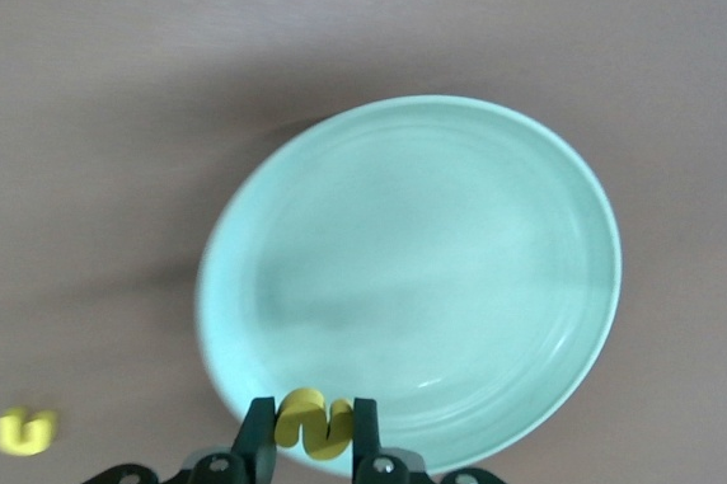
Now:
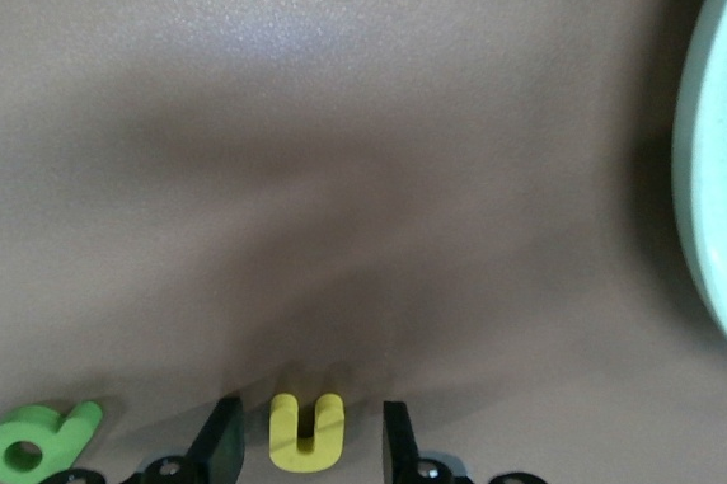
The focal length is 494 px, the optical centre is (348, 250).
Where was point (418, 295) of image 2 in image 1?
[97, 364]
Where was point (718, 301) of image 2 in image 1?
[229, 400]
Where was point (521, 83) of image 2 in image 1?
[150, 262]
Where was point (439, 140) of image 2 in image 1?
[103, 285]
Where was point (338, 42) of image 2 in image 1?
[41, 230]
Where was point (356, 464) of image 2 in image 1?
[64, 453]
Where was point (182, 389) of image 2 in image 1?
out of view
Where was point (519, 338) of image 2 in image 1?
[162, 395]
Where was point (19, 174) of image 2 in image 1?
out of view
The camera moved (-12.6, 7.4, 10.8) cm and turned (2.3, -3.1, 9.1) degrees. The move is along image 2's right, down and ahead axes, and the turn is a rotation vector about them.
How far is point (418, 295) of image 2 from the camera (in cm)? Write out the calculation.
In image 1: (97, 364)
Lens distortion: small
Without the rotation = (97, 364) rotated by (-2.3, 3.1, -9.1) degrees = (149, 418)
Parallax in x = 149 - 418 = -269 px
Pixels from centre = 149 - 348 = -199 px
Depth = (focal length * move right - pixels from centre * move ahead) / parallax = (494 * (-12.6) - (-199) * 10.8) / (-269) = (-6224.4 - (-2149.2)) / (-269) = -4075.2 / (-269) = 15.1 cm
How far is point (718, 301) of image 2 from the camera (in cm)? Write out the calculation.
In image 1: (229, 400)
Lens distortion: small
Without the rotation = (229, 400) rotated by (-2.3, 3.1, -9.1) degrees = (282, 435)
Parallax in x = 282 - 718 = -436 px
Pixels from centre = 282 - 348 = -66 px
Depth = (focal length * move right - pixels from centre * move ahead) / parallax = (494 * (-12.6) - (-66) * 10.8) / (-436) = (-6224.4 - (-712.8)) / (-436) = -5511.6 / (-436) = 12.6 cm
